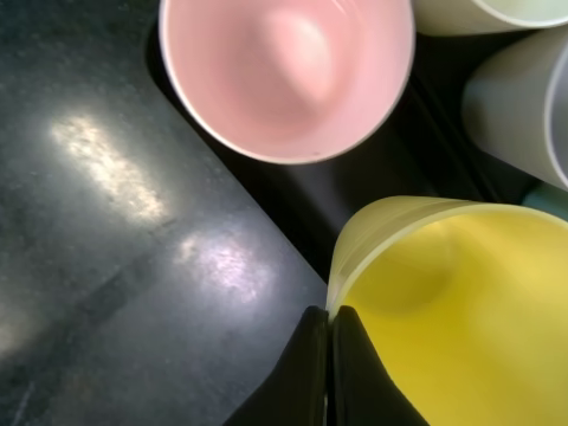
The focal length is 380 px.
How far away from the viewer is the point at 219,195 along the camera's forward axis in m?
0.217

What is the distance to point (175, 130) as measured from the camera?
208 millimetres

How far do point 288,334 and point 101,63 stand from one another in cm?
18.2

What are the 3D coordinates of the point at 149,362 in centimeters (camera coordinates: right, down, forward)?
(-8.1, 9.1, 23.6)

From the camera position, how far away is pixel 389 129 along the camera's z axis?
0.210 metres

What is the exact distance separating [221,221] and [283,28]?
0.107 m

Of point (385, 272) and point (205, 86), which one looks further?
point (385, 272)

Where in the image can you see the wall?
[347,255]

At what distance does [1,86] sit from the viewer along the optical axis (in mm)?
198

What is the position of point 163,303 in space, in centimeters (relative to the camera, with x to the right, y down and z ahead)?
(-7.0, 5.3, 22.9)

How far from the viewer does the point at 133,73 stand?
20.0cm

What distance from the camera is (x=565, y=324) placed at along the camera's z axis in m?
0.108

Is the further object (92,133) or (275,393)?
(92,133)

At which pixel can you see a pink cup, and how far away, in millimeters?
(288,71), 200 millimeters

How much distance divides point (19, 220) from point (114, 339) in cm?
8.4

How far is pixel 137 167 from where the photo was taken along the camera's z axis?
211 mm

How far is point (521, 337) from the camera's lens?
0.120 meters

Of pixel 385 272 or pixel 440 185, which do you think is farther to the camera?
pixel 440 185

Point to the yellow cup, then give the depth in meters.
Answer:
(495, 320), 0.132 meters

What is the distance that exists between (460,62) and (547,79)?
0.267 ft
